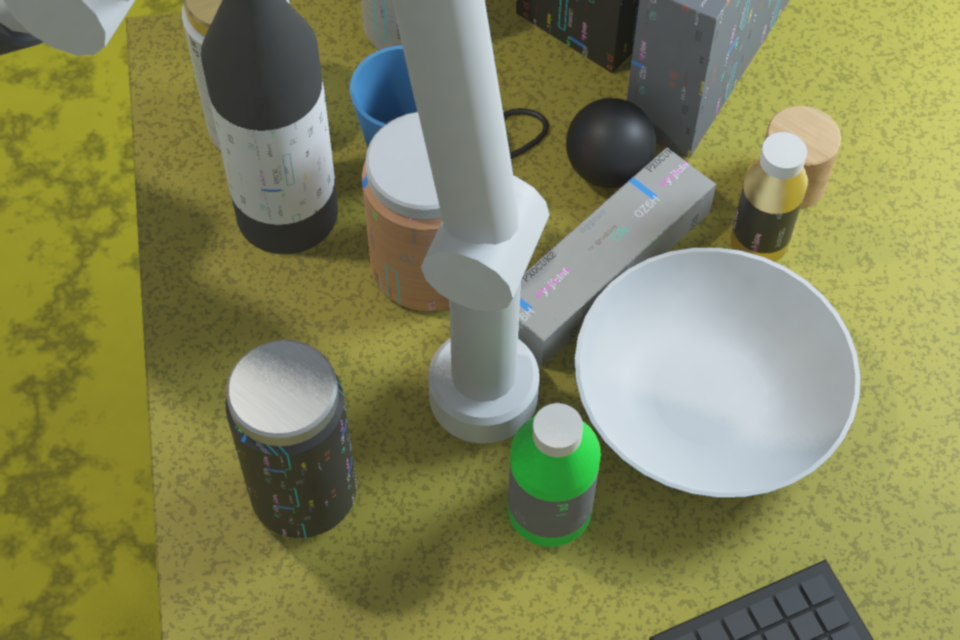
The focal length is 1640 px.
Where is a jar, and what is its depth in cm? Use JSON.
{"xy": [292, 438], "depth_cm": 96.5}
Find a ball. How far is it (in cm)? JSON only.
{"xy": [610, 142], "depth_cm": 118.2}
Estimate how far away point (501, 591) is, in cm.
107.2
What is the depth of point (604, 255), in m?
1.159
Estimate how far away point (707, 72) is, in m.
1.162
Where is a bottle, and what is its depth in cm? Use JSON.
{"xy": [771, 198], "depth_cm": 113.2}
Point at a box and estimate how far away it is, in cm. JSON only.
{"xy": [609, 249], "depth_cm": 116.2}
